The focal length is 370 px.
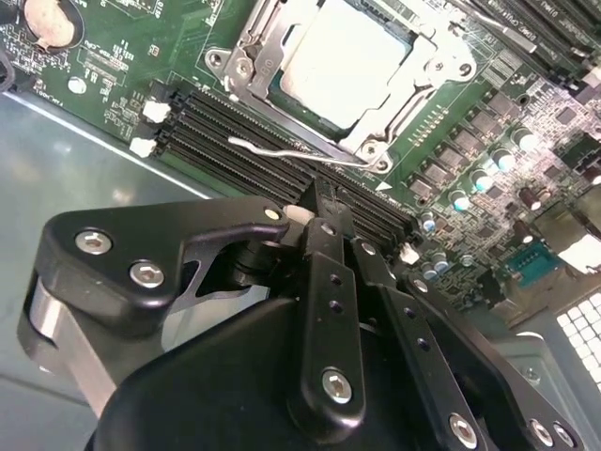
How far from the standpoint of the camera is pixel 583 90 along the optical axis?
14.4 centimetres

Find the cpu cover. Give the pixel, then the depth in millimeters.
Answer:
(246, 48), 157 millimeters

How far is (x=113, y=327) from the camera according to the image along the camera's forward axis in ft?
0.217

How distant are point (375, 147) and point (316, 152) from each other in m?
0.030

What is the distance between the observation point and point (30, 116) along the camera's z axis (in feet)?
0.571

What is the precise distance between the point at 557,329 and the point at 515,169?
86mm

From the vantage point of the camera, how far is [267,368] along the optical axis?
0.221 ft

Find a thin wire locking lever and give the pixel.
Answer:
(283, 151)

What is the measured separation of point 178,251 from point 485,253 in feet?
0.642

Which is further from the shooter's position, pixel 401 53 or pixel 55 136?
pixel 55 136

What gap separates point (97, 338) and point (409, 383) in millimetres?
59

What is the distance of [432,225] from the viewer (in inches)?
7.87

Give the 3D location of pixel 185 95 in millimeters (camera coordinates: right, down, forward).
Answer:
(-51, -57, 166)

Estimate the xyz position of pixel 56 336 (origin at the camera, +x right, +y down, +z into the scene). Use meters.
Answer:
(-0.046, 0.022, 0.070)

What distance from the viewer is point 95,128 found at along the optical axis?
0.616ft

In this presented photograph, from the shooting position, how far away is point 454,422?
65 millimetres

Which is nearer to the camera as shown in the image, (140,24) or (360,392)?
(360,392)

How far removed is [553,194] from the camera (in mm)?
193

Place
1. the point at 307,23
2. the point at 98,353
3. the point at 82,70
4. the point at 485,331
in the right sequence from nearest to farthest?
1. the point at 98,353
2. the point at 307,23
3. the point at 82,70
4. the point at 485,331
